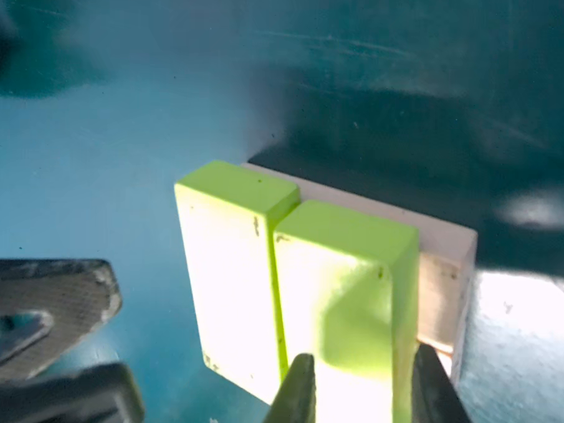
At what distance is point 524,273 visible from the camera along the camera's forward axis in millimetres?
95

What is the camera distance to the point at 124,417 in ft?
0.34

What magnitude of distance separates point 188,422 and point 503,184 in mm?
218

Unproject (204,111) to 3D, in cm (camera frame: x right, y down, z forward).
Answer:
(-2.4, -3.1, 14.0)

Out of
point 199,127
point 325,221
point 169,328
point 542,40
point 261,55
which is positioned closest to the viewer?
point 542,40

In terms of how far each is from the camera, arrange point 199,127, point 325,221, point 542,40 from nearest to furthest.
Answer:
1. point 542,40
2. point 325,221
3. point 199,127

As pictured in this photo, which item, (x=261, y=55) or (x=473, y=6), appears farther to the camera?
(x=261, y=55)

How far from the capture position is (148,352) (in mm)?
250

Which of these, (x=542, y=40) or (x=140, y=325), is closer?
(x=542, y=40)

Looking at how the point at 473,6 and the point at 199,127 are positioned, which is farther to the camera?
the point at 199,127

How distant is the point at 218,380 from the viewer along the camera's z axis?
0.699 ft

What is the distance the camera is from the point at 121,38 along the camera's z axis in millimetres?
151

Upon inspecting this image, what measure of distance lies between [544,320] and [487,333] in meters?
0.02

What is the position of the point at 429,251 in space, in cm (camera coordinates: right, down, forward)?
(3.3, 0.8, 9.2)

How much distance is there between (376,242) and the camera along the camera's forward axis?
86mm

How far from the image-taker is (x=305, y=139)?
0.12 meters

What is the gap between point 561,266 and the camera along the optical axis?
3.48 inches

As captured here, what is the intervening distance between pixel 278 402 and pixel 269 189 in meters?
0.04

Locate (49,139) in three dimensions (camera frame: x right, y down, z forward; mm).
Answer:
(-107, -34, 217)

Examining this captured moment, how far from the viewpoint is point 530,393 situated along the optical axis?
109 mm

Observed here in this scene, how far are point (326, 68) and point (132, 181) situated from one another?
4.39 inches

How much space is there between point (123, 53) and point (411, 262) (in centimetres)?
12.3

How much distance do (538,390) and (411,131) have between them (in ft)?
0.23
